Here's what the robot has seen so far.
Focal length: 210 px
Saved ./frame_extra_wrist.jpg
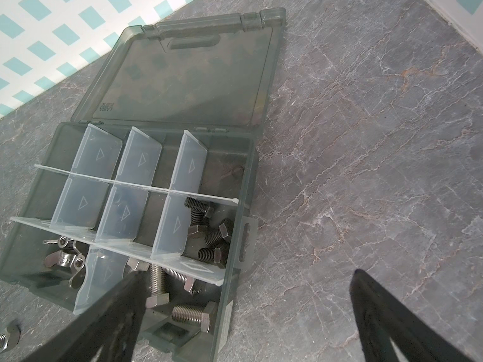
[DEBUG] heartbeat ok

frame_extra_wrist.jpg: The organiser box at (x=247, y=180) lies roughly 4.7 inches from the fingertips.
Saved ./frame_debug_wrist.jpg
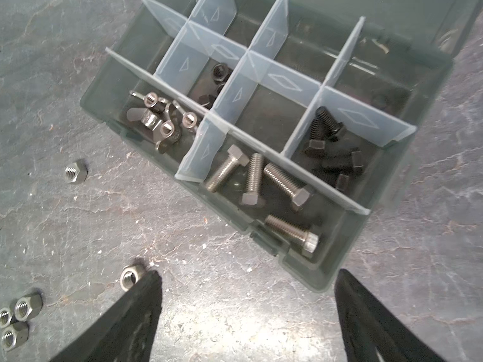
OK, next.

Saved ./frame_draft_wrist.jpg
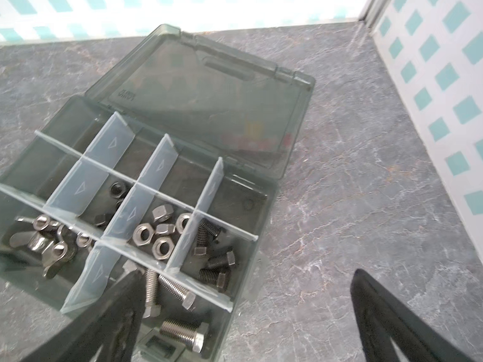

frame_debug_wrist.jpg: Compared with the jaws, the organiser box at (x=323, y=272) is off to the right.
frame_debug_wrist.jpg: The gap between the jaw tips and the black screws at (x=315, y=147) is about 5.4 inches.
